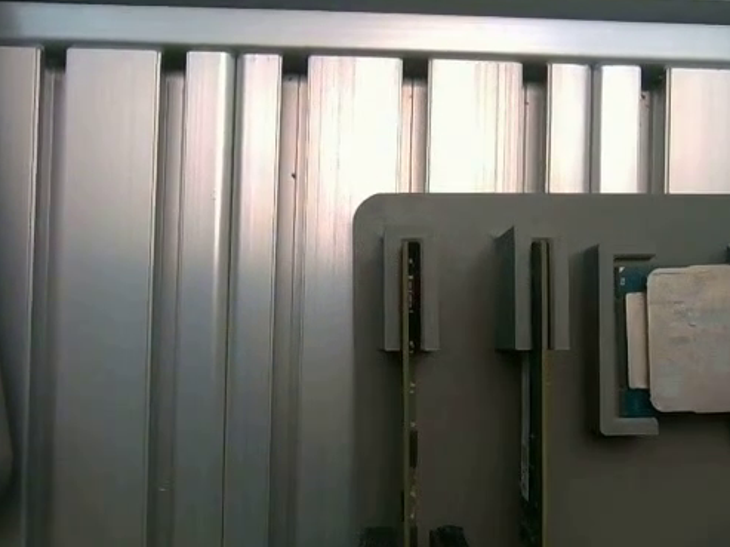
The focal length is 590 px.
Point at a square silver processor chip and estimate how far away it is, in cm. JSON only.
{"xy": [712, 325], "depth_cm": 17.1}
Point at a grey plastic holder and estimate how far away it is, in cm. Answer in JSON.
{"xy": [516, 246], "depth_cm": 16.2}
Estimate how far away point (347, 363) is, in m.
0.19
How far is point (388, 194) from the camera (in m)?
0.19
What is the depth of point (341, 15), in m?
0.19
